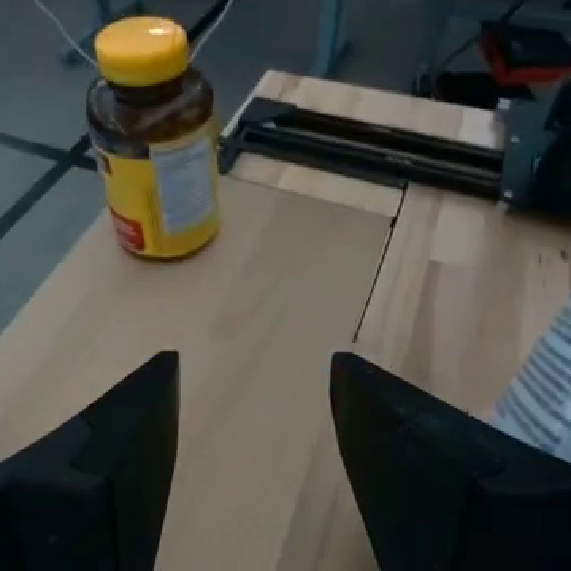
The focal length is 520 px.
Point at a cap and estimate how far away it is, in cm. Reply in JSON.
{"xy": [140, 45], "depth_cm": 25.3}
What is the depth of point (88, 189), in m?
1.859
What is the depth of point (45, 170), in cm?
194.3
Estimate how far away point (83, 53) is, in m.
2.467
